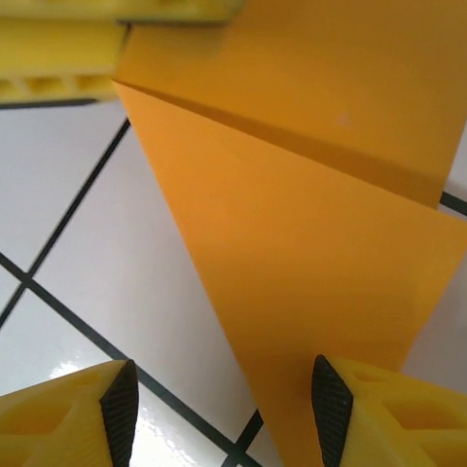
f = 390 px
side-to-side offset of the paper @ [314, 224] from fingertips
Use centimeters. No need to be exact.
right by 3 cm

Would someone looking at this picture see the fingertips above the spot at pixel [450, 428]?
yes

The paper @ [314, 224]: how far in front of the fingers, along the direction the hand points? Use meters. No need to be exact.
0.04 m

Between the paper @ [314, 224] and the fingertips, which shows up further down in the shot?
the fingertips

